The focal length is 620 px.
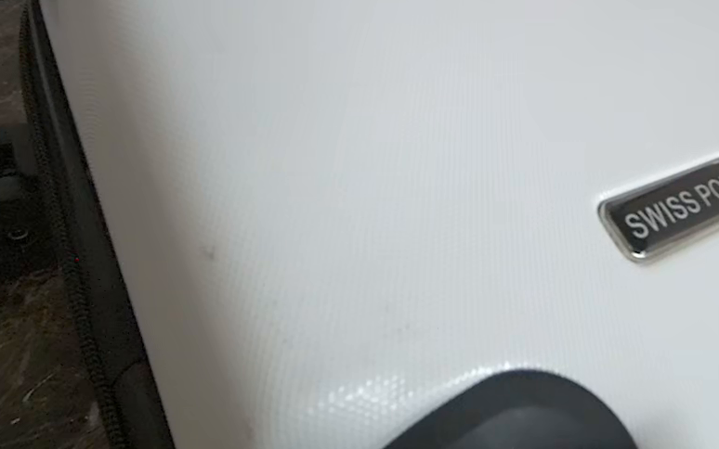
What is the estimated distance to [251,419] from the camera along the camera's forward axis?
4.09 inches

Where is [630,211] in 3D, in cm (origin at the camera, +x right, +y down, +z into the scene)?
(6.2, -0.3, 13.5)

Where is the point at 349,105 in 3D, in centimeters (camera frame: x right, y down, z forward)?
(-0.1, -2.4, 13.6)

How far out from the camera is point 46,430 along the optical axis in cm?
31.7

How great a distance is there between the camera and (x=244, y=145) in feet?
0.418

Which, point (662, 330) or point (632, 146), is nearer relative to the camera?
point (662, 330)

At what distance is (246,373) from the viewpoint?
0.107 m

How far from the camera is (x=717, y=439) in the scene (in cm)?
11.1

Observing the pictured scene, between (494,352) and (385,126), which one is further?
(385,126)

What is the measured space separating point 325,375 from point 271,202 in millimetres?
32

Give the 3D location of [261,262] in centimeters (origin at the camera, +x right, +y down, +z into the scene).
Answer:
(-1.5, 0.6, 11.5)

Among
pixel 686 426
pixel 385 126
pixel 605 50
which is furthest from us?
pixel 605 50

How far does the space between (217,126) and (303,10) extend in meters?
0.037

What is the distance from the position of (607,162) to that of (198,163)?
89mm

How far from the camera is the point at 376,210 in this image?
0.123 metres

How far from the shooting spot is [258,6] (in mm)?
148

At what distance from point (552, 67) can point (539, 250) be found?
5.5 centimetres

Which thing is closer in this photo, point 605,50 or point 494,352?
point 494,352

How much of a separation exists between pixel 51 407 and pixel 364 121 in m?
0.245

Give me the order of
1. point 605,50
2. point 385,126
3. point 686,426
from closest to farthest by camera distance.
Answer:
point 686,426 → point 385,126 → point 605,50

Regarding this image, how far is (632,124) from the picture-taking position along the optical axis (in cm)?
15.0

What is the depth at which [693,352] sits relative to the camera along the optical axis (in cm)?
11.8

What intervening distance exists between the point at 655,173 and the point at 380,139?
0.069m
